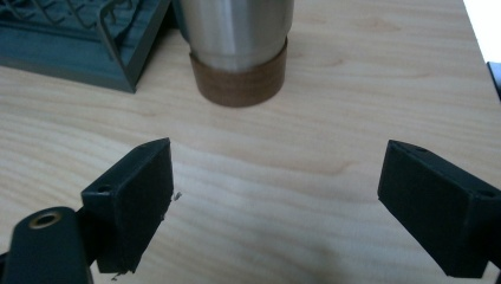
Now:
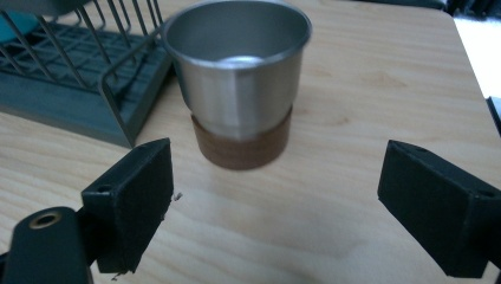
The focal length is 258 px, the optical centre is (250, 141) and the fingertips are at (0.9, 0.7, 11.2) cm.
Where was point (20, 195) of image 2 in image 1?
[29, 136]
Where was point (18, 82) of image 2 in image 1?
[15, 34]
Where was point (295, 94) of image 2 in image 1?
[290, 24]
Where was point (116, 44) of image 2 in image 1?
out of view
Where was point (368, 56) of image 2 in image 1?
[363, 3]
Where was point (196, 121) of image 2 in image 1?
[195, 57]
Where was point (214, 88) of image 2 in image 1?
[211, 11]
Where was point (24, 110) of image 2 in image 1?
[23, 61]
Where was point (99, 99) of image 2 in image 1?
[98, 46]
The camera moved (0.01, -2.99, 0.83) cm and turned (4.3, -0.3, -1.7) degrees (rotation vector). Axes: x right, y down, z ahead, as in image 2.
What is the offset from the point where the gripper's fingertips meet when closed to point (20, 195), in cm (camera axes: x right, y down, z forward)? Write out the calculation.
In image 1: (29, 136)
Lens distortion: small
Corrected for the turn = (29, 136) rotated by (-4.3, 0.3, 1.7) degrees = (31, 149)
Parallax in y = 149 − 195 = -46 px
Pixels from centre = 149 − 141 = 8 px
Depth = (focal length × move down − pixels from centre × move ahead) ÷ parallax = (258 × (-2.99) − 8 × 0.83) ÷ (-46) = (-771.42 − 6.64) ÷ (-46) = -778.06 ÷ (-46) = 16.9 cm
Right of the camera = (x − centre x) × depth ÷ focal length = (20 − 250) × 16.9 ÷ 258 = -15.1 cm
Down from the camera = (y − centre y) × depth ÷ focal length = (195 − 141) × 16.9 ÷ 258 = 3.5 cm
Offset = (right, down, depth) − fingertips = (-15.1, 3.5, 16.9) − (0.9, 0.7, 11.2) = (-16.0, 2.8, 5.7) cm
If I closed now, would that point be between the fingertips? no
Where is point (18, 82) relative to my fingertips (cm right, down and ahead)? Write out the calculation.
In image 1: (15, 34)
Lens distortion: small
Corrected for the turn = (15, 34) rotated by (-4.3, 0.3, 1.7) degrees = (27, 50)
Parallax in y = 50 − 82 = -32 px
Pixels from centre = 50 − 141 = -91 px
Depth = (focal length × move down − pixels from centre × move ahead) ÷ parallax = (258 × (-2.99) − (-91) × 0.83) ÷ (-32) = (-771.42 − (-75.53)) ÷ (-32) = -695.89 ÷ (-32) = 21.7 cm
Right of the camera ≈ -19.7 cm
Down from the camera ≈ -5.1 cm
Offset = (right, down, depth) − fingertips = (-19.7, -5.1, 21.7) − (0.9, 0.7, 11.2) = (-20.6, -5.8, 10.5) cm
If I closed now, would that point be between the fingertips? no
